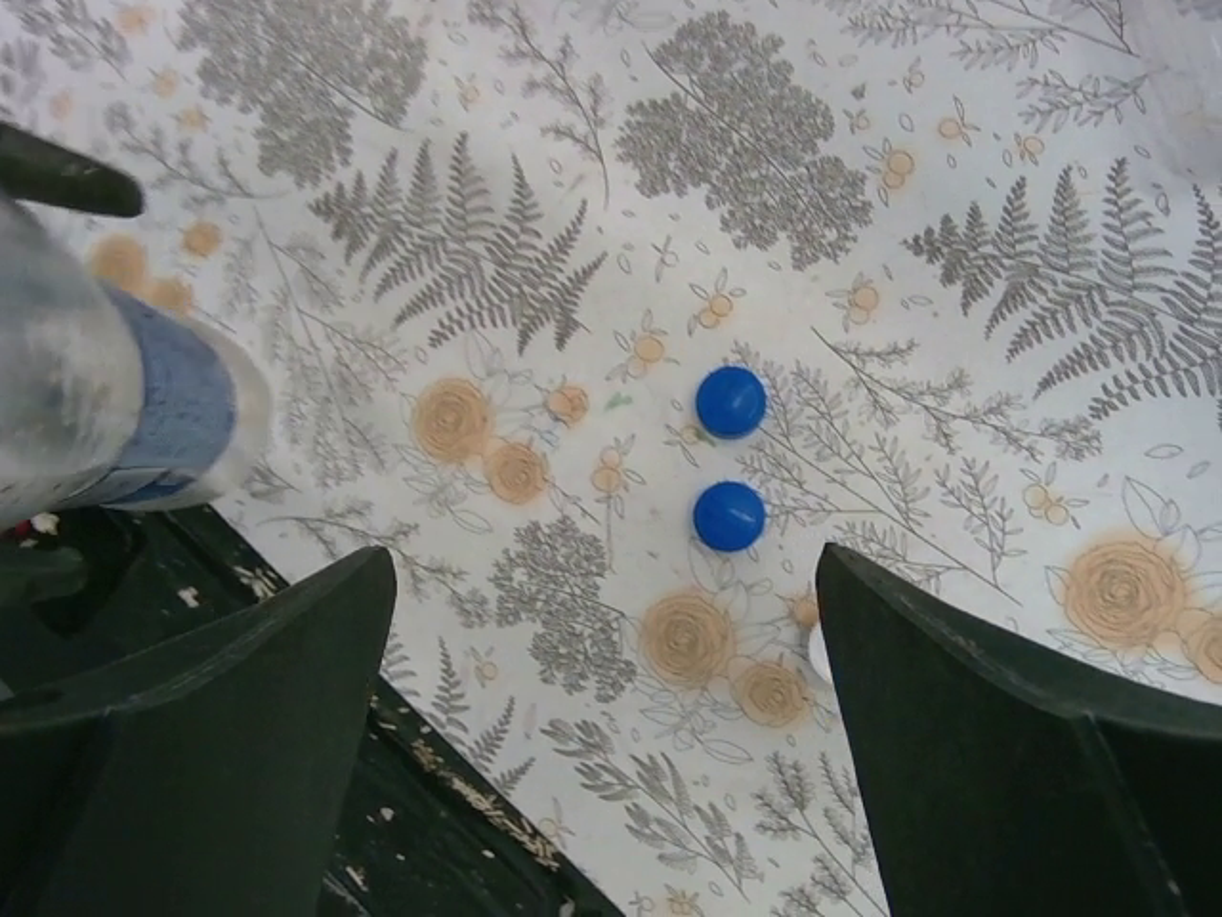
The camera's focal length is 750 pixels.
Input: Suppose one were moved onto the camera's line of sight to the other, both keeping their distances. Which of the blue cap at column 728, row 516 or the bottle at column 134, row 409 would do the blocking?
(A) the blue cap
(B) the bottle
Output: B
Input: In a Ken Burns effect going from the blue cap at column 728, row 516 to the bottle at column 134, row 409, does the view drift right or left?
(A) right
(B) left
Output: B
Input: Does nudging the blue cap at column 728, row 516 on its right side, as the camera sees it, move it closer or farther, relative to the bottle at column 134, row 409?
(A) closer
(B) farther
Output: A
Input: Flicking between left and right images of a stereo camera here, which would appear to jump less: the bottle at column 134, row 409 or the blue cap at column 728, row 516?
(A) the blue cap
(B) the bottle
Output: A
